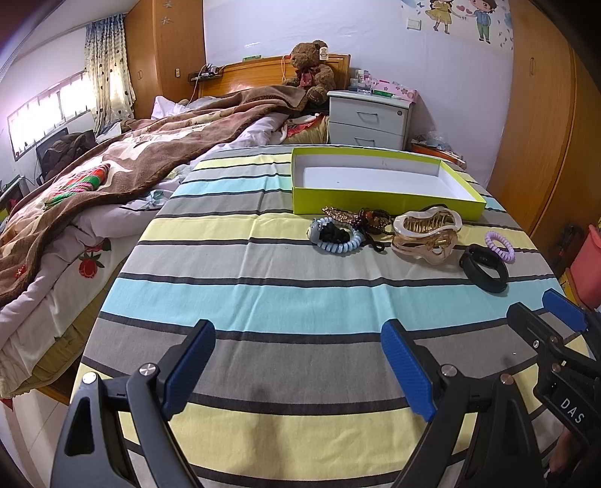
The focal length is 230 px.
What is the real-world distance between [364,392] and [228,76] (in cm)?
219.3

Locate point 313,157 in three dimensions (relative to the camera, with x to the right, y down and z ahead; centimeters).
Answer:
(2.6, -16.4, 34.9)

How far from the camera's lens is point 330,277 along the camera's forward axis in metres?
0.20

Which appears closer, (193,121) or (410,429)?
(410,429)

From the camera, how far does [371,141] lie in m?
0.97

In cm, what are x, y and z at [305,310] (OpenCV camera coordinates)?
(0.6, 3.9, 17.2)

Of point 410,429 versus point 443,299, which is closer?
point 410,429

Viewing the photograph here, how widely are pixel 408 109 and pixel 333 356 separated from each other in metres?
1.07

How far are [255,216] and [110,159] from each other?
961mm

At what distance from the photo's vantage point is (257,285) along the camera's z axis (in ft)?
0.62

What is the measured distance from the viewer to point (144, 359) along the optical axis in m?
0.14

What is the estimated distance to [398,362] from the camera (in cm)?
8.9

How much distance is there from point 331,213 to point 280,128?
0.86 m

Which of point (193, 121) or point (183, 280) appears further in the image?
point (193, 121)

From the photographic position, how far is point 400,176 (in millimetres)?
341

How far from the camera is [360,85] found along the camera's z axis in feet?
3.14

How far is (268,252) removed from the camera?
8.53 inches

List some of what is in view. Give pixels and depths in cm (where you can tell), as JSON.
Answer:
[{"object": "black scrunchie", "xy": [336, 237], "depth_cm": 21.2}, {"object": "purple coil tie", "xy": [499, 242]}, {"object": "white nightstand", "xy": [370, 120], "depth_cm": 90.6}, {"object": "empty lime-green box", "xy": [383, 205], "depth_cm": 24.7}, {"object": "black wristband", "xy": [485, 268]}, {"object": "brown blanket", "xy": [132, 165], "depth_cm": 61.7}]
